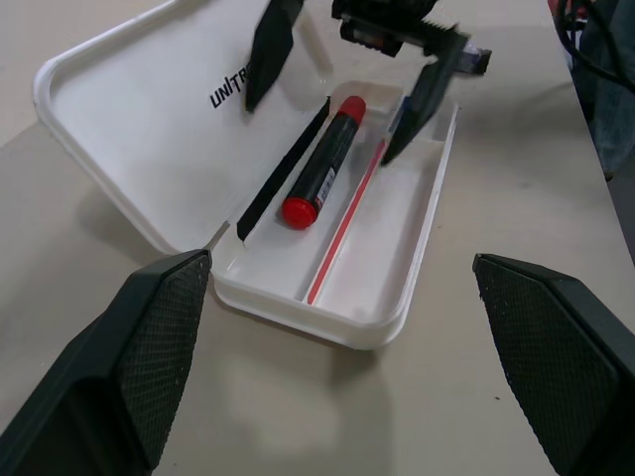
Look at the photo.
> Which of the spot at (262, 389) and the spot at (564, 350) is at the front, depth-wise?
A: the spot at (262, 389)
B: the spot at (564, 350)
B
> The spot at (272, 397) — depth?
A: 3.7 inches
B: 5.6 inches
B
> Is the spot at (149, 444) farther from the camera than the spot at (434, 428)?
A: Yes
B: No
B
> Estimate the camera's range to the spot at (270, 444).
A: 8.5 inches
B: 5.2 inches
B
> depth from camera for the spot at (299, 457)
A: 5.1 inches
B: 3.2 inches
A
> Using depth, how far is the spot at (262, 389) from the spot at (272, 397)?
0.2 inches.
